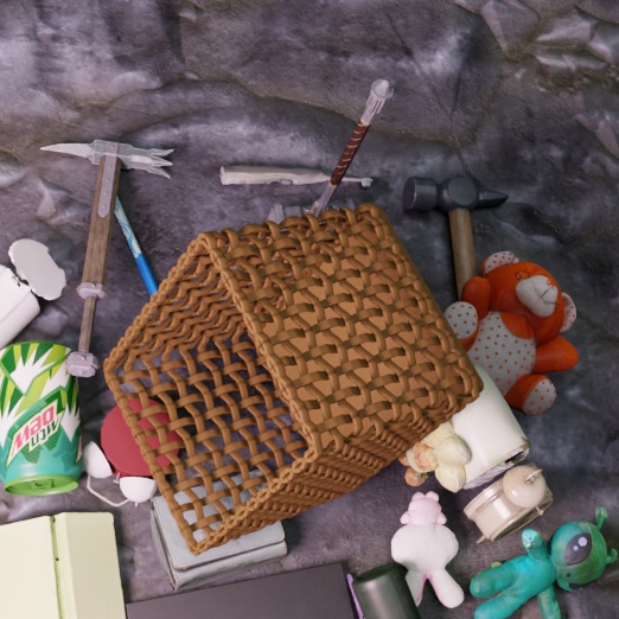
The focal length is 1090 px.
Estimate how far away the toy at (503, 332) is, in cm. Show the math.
Opposite edges: (462, 285), (556, 397)
True size parallel to the image plane ≈ 16.4 cm
Size in pixels = √((556 - 462)² + (397 - 285)²) = 146 px
Distance = focal length × true size / size in pixels = 1090 × 16.4 / 146 = 122.4 cm
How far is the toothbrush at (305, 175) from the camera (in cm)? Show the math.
Opposite edges: (219, 175), (372, 178)
True size parallel to the image plane ≈ 18.2 cm
Size in pixels = √((372 - 219)² + (178 - 175)²) = 153 px
Distance = focal length × true size / size in pixels = 1090 × 18.2 / 153 = 129.7 cm
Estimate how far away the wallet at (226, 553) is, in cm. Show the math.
Opposite edges: (157, 541), (286, 541)
True size parallel to the image plane ≈ 13.4 cm
Size in pixels = 286 - 157 = 129 px
Distance = focal length × true size / size in pixels = 1090 × 13.4 / 129 = 113.2 cm
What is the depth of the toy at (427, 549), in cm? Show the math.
Opposite edges: (412, 495), (460, 604)
True size parallel to the image plane ≈ 12.8 cm
Size in pixels = √((460 - 412)² + (604 - 495)²) = 119 px
Distance = focal length × true size / size in pixels = 1090 × 12.8 / 119 = 117.2 cm
